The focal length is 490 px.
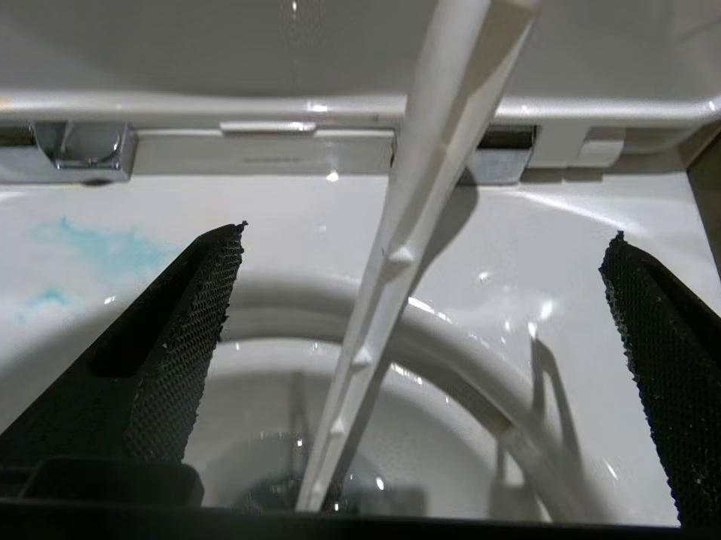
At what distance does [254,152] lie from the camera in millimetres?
205

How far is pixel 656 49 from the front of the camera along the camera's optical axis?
16.6 cm

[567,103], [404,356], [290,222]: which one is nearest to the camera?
[567,103]

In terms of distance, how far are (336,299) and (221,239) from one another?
3.72 inches

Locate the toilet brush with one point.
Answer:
(411, 247)

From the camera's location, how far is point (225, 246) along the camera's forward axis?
113 mm

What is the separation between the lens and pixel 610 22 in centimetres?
15.8

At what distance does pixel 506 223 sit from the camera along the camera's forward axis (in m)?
0.213

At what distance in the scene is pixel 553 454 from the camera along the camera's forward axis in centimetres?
19.5

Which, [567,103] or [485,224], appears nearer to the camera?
[567,103]

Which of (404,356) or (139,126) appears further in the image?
(404,356)

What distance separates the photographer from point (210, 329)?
0.348 ft

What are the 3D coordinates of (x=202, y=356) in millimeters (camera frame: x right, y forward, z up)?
(-33, 101, -18)

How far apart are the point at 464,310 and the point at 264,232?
0.294 feet

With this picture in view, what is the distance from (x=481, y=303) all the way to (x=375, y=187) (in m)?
0.070

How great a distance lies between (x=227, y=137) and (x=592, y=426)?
180mm

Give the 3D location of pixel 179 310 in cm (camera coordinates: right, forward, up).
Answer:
(-3.4, 9.3, -0.8)

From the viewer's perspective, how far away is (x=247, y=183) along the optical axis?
8.51 inches
